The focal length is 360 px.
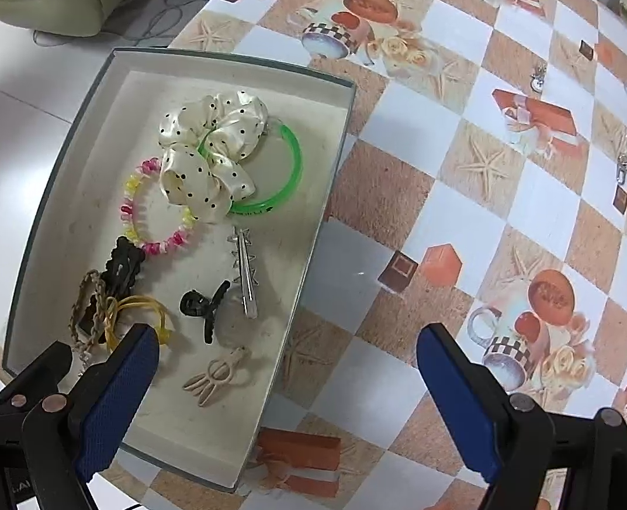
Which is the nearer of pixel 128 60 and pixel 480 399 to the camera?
pixel 480 399

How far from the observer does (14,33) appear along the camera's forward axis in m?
0.952

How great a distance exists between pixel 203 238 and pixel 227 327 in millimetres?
65

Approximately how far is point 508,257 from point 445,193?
7.0 cm

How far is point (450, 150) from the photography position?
0.261 meters

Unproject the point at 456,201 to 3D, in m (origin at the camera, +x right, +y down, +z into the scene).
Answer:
(0.109, -0.039, 0.255)

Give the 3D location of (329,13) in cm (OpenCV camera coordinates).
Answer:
(1.9, -22.3, 28.0)

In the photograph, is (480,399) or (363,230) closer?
(480,399)

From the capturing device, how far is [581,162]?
0.848 ft

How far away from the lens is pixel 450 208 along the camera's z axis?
0.255m

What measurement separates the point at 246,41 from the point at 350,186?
0.538 ft

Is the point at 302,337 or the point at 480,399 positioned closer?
the point at 480,399

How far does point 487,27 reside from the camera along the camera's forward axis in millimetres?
277

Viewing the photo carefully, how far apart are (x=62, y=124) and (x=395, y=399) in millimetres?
1182

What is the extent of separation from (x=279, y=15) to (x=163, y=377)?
1.066 feet

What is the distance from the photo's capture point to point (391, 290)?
0.814ft

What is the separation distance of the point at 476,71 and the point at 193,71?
24.9cm

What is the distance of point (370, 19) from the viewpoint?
0.913 ft

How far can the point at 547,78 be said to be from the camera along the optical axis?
27.0 cm

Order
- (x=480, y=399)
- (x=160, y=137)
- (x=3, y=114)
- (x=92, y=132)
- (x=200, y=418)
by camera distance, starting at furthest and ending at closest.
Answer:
(x=3, y=114), (x=92, y=132), (x=200, y=418), (x=160, y=137), (x=480, y=399)

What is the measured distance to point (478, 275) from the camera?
0.248 meters

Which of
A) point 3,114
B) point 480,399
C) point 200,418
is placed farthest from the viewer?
point 3,114

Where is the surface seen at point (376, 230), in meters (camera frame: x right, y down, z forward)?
(0.045, -0.017, 0.253)
